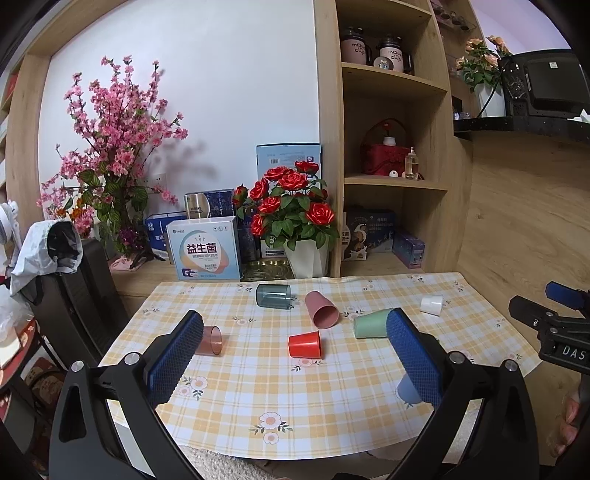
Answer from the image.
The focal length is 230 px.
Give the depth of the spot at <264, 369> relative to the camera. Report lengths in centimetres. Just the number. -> 44.4
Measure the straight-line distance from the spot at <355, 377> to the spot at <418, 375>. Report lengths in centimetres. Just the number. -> 41.6
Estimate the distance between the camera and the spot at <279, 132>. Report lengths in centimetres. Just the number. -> 94.0
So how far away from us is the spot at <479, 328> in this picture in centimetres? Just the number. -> 47.6
